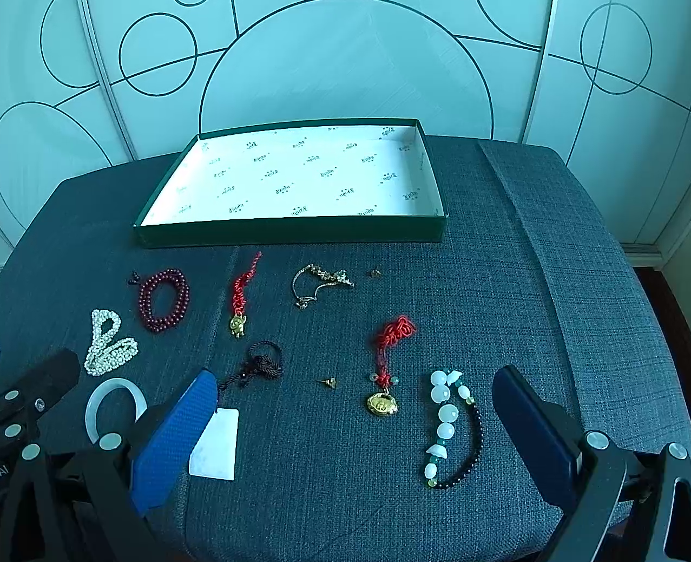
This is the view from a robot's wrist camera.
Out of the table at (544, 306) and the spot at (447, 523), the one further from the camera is the table at (544, 306).
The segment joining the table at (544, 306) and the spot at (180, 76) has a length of 58.3cm.
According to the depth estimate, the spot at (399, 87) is 43.8cm from the camera.
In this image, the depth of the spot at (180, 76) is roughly 40.7cm.
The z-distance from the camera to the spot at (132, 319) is 27.8cm.
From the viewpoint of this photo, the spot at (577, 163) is 54.4cm away.
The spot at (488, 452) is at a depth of 19.6cm.
